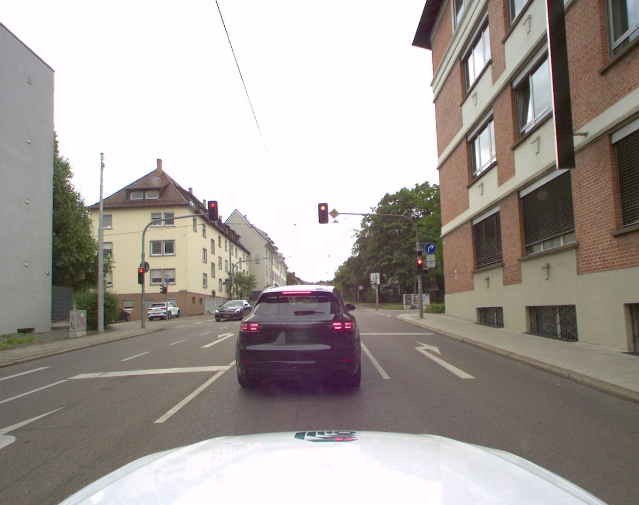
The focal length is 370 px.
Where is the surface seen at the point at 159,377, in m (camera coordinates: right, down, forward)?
(-3.01, 2.34, 6.86)

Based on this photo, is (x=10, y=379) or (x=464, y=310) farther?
(x=464, y=310)

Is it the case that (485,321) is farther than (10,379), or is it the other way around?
(485,321)

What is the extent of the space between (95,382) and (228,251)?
48.9m

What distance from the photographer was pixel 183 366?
26.0 feet

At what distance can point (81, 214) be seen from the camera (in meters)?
21.2

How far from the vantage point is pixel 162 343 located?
13.1 m

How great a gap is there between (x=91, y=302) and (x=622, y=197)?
65.3ft

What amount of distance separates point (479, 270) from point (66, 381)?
14106 mm

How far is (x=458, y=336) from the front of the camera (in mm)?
11554

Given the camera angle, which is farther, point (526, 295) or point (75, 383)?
point (526, 295)

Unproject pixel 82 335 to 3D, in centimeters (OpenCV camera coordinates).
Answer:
(-991, 347, 1545)

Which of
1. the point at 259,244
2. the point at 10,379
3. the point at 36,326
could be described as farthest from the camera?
the point at 259,244

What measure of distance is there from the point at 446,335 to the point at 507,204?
4.97 m

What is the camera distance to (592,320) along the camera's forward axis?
8824mm

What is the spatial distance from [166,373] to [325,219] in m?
13.5

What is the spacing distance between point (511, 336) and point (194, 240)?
116 ft

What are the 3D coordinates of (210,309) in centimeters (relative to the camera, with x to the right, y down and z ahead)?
(-1122, 585, 3808)

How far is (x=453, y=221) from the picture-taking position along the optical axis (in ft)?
60.2

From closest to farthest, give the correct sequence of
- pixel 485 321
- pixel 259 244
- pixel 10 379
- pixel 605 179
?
pixel 10 379 < pixel 605 179 < pixel 485 321 < pixel 259 244

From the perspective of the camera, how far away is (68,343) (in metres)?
13.4

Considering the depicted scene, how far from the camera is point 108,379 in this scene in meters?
7.03

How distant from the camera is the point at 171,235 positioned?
38.2m
